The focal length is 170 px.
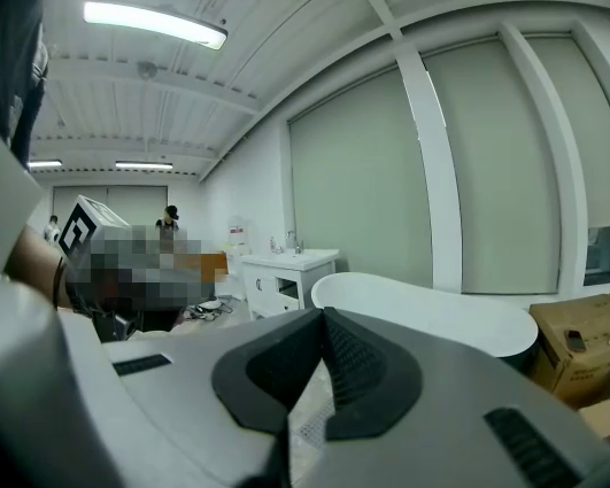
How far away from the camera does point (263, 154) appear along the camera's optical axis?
2.232 m

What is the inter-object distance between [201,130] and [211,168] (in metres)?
1.384

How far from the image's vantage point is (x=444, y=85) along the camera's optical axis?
760 mm

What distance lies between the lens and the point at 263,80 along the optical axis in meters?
1.527

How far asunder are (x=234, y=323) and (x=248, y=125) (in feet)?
8.779

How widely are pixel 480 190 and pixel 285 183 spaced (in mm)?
1958

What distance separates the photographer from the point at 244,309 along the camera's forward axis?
2.316 m

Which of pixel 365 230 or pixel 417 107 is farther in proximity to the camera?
pixel 365 230

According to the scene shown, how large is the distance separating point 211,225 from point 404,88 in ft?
14.802

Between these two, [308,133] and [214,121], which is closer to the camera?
[308,133]

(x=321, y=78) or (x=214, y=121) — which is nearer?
(x=321, y=78)

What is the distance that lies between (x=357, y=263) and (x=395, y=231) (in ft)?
1.588

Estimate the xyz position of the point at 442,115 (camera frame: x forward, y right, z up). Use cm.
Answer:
(85.0, 103.0, 96.9)

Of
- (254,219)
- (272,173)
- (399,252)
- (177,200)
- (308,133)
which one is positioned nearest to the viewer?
(399,252)

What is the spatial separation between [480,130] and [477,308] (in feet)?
4.026

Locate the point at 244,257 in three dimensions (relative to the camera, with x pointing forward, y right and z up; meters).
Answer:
(1.833, -0.648, -0.152)

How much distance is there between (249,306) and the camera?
1956mm

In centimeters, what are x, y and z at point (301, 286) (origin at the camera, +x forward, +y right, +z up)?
(128.2, -2.8, -31.5)

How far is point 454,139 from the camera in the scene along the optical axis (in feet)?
2.774

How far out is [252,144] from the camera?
244.0cm

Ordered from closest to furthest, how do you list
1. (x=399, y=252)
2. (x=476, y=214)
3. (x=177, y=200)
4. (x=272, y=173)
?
(x=476, y=214) → (x=399, y=252) → (x=272, y=173) → (x=177, y=200)

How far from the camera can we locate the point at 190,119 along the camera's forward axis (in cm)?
206.6

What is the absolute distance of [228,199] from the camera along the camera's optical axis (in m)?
3.211
